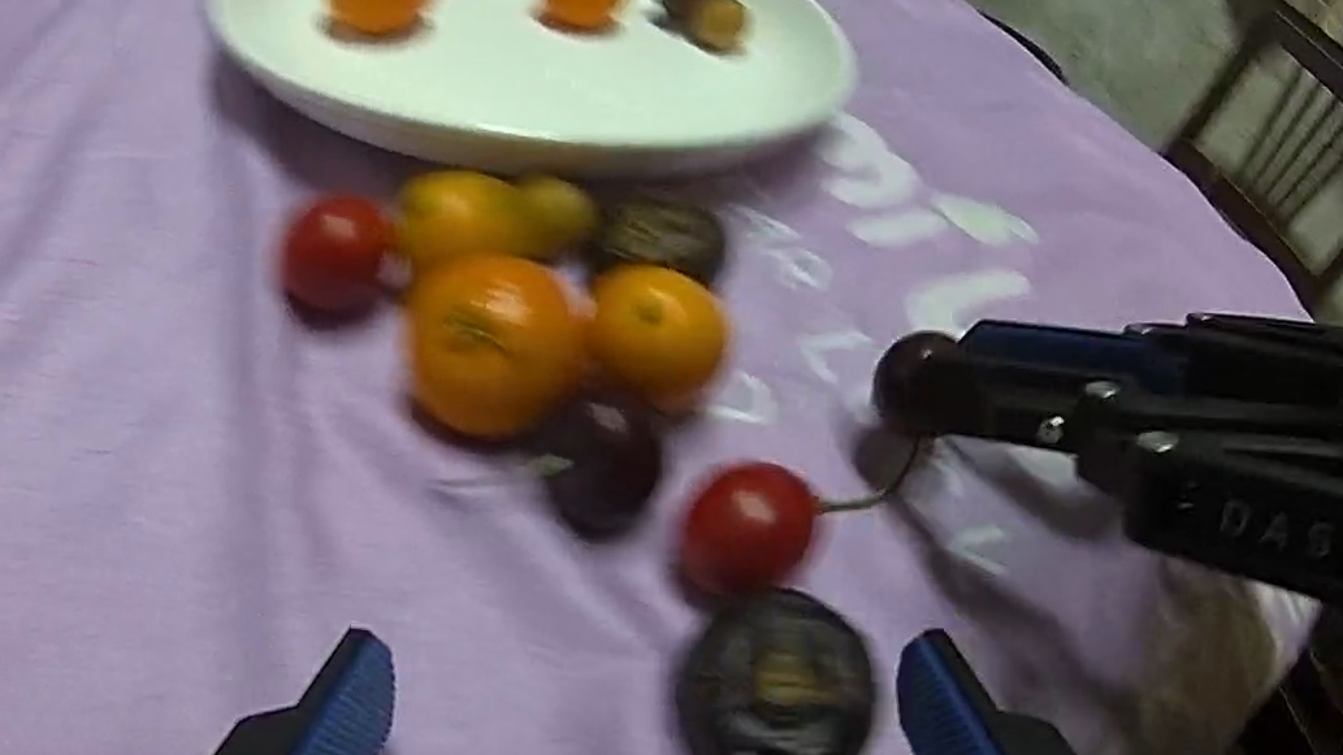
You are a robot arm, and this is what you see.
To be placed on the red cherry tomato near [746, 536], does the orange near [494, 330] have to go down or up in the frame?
down

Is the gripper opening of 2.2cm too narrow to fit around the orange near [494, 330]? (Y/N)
Y

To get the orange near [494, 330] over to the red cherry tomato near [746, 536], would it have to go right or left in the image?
right

